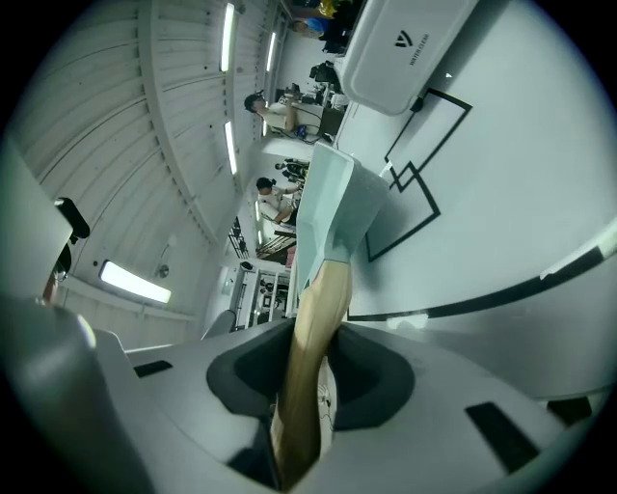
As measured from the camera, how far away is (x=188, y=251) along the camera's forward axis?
2532 millimetres

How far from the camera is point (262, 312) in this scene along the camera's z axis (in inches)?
112.86

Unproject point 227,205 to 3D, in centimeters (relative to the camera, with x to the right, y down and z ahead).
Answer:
(-260.3, -134.3, 402.8)

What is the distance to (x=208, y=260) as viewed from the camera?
338.5 cm

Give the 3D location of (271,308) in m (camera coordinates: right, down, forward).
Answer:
(-0.796, 1.162, 2.722)

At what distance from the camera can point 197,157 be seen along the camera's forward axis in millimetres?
2110

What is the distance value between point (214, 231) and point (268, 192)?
260.4cm

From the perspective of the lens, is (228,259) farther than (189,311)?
Yes

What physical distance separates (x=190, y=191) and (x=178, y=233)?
82.2cm

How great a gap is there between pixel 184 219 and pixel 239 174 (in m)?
2.50

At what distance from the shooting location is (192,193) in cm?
206.6

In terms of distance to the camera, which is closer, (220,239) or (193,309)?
(193,309)

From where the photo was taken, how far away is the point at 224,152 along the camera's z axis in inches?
118.28

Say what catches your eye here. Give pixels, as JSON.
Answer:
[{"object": "pan", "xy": [332, 208]}, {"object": "handle", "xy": [313, 328]}]

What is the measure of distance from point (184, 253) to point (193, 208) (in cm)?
91.1

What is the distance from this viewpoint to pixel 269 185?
1.95m

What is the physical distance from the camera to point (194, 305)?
113.52 inches
